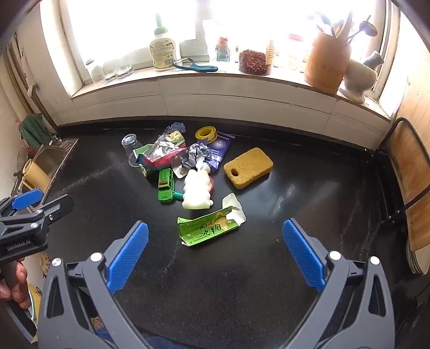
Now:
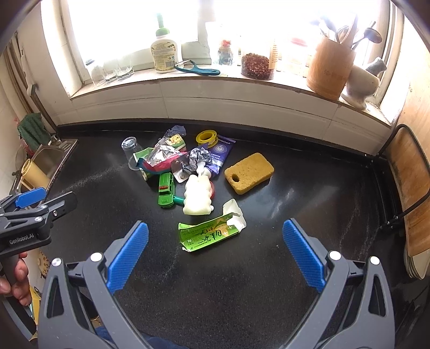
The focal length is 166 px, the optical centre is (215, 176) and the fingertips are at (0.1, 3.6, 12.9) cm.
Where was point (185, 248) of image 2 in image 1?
[184, 242]
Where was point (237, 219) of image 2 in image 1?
[237, 213]
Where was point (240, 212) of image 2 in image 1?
[239, 206]
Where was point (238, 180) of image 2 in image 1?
[237, 174]
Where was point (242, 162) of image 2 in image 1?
[241, 157]
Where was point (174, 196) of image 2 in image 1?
[173, 192]
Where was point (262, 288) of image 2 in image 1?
[263, 284]
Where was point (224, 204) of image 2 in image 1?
[223, 198]
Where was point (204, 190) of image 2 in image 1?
[203, 184]
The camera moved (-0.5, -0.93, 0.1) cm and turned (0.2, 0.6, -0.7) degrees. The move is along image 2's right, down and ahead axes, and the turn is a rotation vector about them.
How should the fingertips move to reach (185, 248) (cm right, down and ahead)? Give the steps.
Same point in image 1: (184, 242)
Lens distortion: small
Corrected for the turn = (184, 242) rotated by (-0.2, -0.6, 0.7) degrees = (181, 242)
Parallax in y = 242 - 248 = -6 px, too small to triangulate
Estimated depth ≈ 27.2 cm
Right of the camera ≈ -5.4 cm
Down from the camera ≈ 12.8 cm
From the fingertips = (right, down, depth) - fingertips = (-5.4, 12.8, 27.2) - (0.1, 3.6, 12.9) = (-5.5, 9.2, 14.3) cm
Would closing now pinch that exact spot? no
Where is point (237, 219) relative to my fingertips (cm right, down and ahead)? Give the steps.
Same point in image 1: (237, 213)
Lens distortion: small
Corrected for the turn = (237, 213) rotated by (-0.2, -0.6, 0.7) degrees = (235, 214)
Parallax in y = 214 - 219 = -5 px, too small to triangulate
Estimated depth ≈ 30.8 cm
Right of the camera ≈ 4.2 cm
Down from the camera ≈ 8.1 cm
From the fingertips = (right, down, depth) - fingertips = (4.2, 8.1, 30.8) - (0.1, 3.6, 12.9) = (4.1, 4.5, 17.9) cm
Would closing now pinch that exact spot? no
